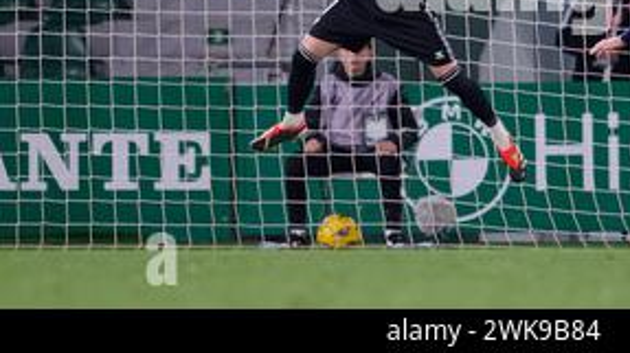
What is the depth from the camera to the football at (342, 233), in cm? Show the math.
Edges: (315, 233), (361, 233)
True span across the view ≈ 25.3 cm
Apparent span = 361 − 315 = 46 px
Focal length ≈ 2430 px
Distance from the camera = focal length × true span ÷ apparent span = 2430 × 25.3 ÷ 46 = 1336.5 cm
